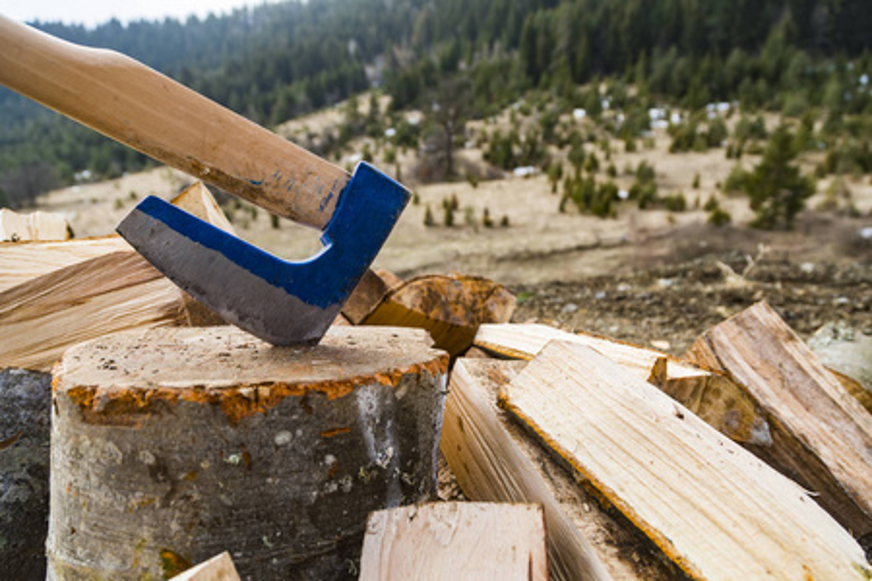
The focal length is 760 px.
What distance is the axe head at (x=268, y=275) from the camera at? In inches, please.

19.0 in

